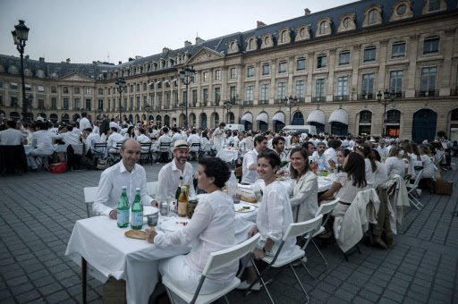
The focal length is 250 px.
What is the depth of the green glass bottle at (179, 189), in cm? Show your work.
Edges: (182, 176), (176, 199)
Real span ≈ 31.7 cm
Span in the image = sqrt((182 - 176)^2 + (199 - 176)^2) = 24 px
Depth = focal length * real span / span in the image = 250 * 31.7 / 24 = 330.2 cm
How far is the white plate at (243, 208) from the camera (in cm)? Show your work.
Edges: (234, 207), (255, 207)
Real span ≈ 28.1 cm
Span in the image = 255 - 234 = 21 px
Depth = focal length * real span / span in the image = 250 * 28.1 / 21 = 334.5 cm
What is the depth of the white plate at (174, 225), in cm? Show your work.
Edges: (158, 225), (187, 223)
Real span ≈ 30.0 cm
Span in the image = sqrt((187 - 158)^2 + (225 - 223)^2) = 29 px
Depth = focal length * real span / span in the image = 250 * 30.0 / 29 = 258.6 cm
